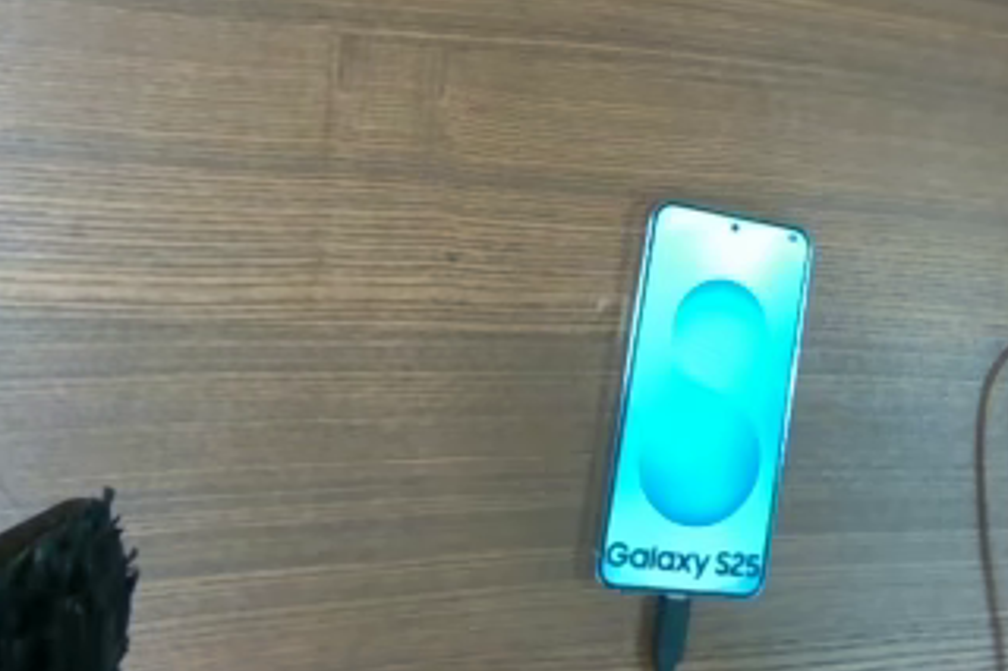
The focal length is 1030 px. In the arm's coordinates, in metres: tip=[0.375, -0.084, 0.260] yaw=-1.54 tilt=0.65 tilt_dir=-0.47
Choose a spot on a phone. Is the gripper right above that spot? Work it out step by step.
Phone: pixel (700, 433)
Spot straight below the gripper: (341, 370)
Offset right in the image ≈ 0.134 m
Offset up in the image ≈ -0.024 m
Image right, in the arm's axes = (cos(yaw), sin(yaw)) = (cos(-1.54), sin(-1.54)) = (0.031, -1.000)
Image up, in the arm's axes = (-sin(yaw), cos(yaw)) = (1.000, 0.031)
Move = offset right · image right + offset up · image up = 0.134 · (0.031, -1.000) + (-0.024) · (1.000, 0.031) = (-0.020, -0.135) m
Target = tip + move = (0.375, -0.084) + (-0.020, -0.135) = (0.355, -0.219) m
Distance to move = √((-0.020)² + (-0.135)²) = 0.136 m
Lined up (within 0.02 m)? 0.136 ≥ 0.02, so no
